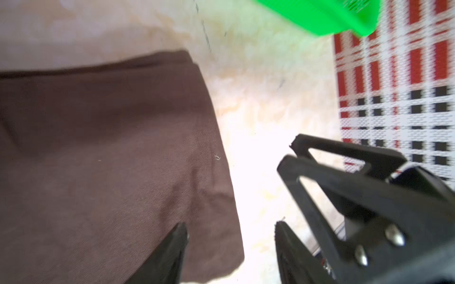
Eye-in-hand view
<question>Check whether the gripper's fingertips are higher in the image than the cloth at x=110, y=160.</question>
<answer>No.</answer>
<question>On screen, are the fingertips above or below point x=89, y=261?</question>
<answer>In the image, the fingertips are above point x=89, y=261.</answer>
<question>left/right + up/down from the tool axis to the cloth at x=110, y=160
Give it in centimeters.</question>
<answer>Translate 11.3 cm to the left and 0.4 cm up.</answer>
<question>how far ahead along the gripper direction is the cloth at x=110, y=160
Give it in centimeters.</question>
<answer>Still 6.4 cm.</answer>
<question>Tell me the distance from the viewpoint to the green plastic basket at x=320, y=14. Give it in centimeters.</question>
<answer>Somewhere near 28.2 cm.</answer>
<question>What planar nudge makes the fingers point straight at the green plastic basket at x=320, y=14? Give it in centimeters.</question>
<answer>Jog 16.0 cm to the right and 14.7 cm up.</answer>
